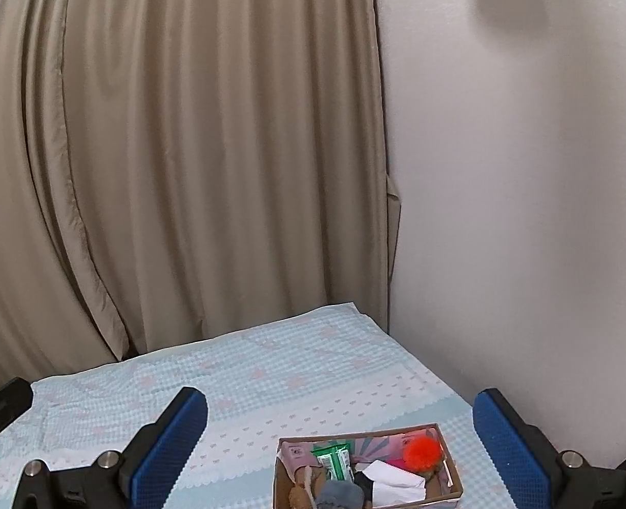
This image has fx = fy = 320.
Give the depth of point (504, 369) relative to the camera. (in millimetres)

Somewhere near 679 mm.

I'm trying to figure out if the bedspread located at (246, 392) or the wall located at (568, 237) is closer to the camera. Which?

I'd say the wall.

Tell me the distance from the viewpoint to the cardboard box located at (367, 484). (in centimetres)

That's 44.7 cm.

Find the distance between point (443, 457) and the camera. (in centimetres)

Point (443, 457) sits about 44.7 cm away.

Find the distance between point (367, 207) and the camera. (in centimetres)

It's roughly 109.5 cm from the lens.

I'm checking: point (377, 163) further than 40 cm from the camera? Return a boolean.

true

